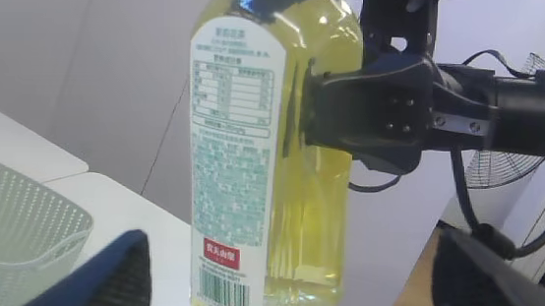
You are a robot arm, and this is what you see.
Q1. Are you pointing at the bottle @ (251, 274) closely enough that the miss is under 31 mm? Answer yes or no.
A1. Yes

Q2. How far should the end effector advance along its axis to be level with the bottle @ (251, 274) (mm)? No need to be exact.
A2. The bottle @ (251, 274) lies ahead of the gripper tips, along the gripper axis, by 13 mm.

